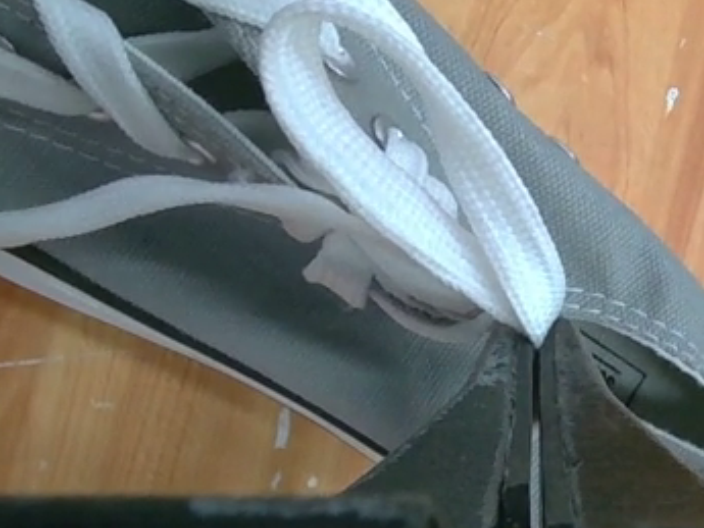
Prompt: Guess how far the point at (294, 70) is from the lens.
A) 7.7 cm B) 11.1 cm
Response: B

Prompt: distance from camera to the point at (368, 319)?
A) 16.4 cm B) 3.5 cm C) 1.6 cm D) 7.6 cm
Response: A

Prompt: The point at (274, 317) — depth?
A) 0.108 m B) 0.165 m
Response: B

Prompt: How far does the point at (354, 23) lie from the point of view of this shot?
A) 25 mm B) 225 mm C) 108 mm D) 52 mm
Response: C

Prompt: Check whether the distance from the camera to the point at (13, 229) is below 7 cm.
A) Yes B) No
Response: B

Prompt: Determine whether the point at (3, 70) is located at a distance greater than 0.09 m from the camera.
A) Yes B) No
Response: A

